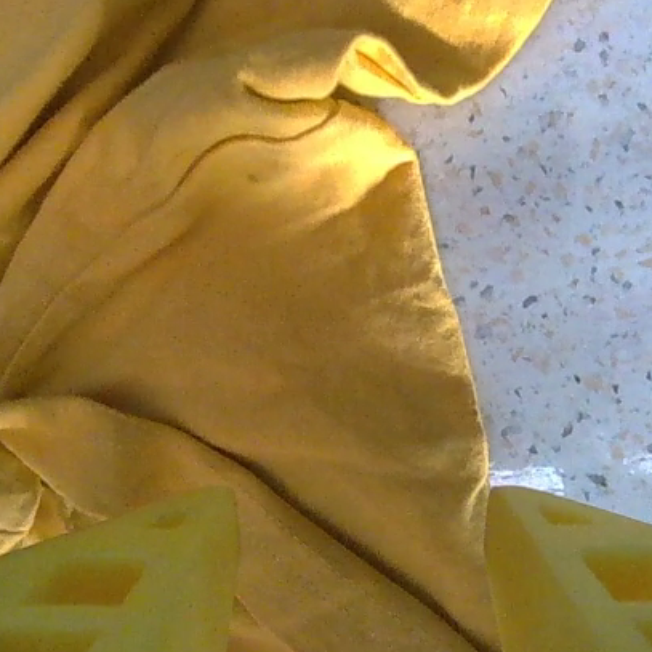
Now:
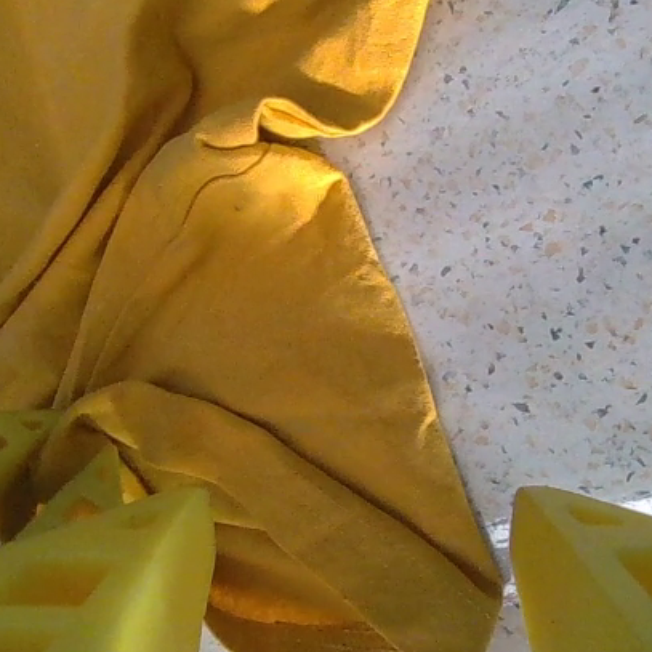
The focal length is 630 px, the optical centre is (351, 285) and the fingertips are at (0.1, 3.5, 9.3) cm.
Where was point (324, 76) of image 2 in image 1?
[414, 9]
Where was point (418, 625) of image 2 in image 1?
out of view
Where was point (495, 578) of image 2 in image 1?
out of view
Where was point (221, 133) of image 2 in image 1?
[278, 77]
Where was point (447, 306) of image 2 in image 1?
[524, 346]
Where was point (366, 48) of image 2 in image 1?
out of view
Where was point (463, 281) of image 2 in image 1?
[551, 317]
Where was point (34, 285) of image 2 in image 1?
out of view
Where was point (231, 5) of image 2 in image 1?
out of view
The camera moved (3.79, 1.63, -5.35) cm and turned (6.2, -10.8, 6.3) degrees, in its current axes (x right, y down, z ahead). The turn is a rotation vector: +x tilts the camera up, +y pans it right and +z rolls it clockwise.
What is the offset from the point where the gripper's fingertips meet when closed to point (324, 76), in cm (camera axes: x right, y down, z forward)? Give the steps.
In image 1: (414, 9)
Lens distortion: small
With the camera's turn undone = (414, 9) rotated by (-6.2, 10.8, -6.3) degrees = (505, 68)
Parallax in x = 505 − 324 = 181 px
Pixels from centre = 505 − 351 = 154 px
Depth = (focal length × move right − pixels from centre × move ahead) ÷ parallax = (630 × 3.79 − 154 × (-5.35)) ÷ 181 = (2387.7 − (-823.9)) ÷ 181 = 3211.6 ÷ 181 = 17.7 cm
Right of the camera = (x − centre x) × depth ÷ focal length = (324 − 351) × 17.7 ÷ 630 = -0.8 cm
Down from the camera = (y − centre y) × depth ÷ focal length = (76 − 285) × 17.7 ÷ 630 = -5.9 cm
Offset = (right, down, depth) − fingertips = (-0.8, -5.9, 17.7) − (0.1, 3.5, 9.3) = (-0.9, -9.4, 8.4) cm
Is that point where the fingertips would close? no
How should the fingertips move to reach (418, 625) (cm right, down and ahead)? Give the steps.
In image 1: out of view, so can't triangulate
Depth ≈ 17.8 cm
Right of the camera = (x − centre x) × depth ÷ focal length = (418 − 351) × 17.8 ÷ 630 = 1.9 cm
Down from the camera = (y − centre y) × depth ÷ focal length = (625 − 285) × 17.8 ÷ 630 = 9.6 cm
Offset = (right, down, depth) − fingertips = (1.9, 9.6, 17.8) − (0.1, 3.5, 9.3) = (1.8, 6.1, 8.5) cm
Is that point where the fingertips would close? no
